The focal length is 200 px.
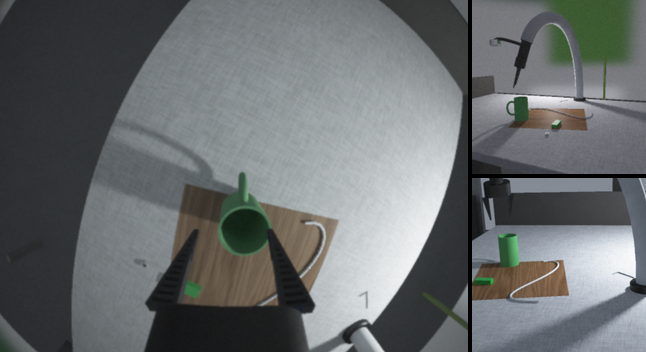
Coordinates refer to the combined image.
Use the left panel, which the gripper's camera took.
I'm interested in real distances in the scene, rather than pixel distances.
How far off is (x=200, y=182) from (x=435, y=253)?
104.42 inches

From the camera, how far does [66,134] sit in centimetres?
118.3

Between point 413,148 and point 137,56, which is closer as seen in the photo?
point 413,148

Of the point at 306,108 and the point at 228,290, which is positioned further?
the point at 228,290

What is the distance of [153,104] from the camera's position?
0.330 meters

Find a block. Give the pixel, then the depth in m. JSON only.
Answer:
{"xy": [193, 289], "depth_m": 0.348}

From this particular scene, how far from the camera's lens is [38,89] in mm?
1130

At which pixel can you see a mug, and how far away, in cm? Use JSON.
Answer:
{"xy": [243, 222], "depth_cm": 34.8}

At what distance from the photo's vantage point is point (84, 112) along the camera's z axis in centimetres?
117.3

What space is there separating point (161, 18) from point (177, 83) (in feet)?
4.382

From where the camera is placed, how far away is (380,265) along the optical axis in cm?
37.1

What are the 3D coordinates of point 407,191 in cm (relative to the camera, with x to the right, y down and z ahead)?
(40.2, 3.4, 35.6)

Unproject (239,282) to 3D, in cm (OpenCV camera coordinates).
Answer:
(0.9, 20.7, 36.3)

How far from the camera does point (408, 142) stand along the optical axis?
1.134ft

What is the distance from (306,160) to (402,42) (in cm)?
44.7

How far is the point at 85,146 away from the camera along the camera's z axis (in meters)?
1.197

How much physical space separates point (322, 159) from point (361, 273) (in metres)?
0.285

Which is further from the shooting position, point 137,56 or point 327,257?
point 137,56

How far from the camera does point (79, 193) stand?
48.27 inches
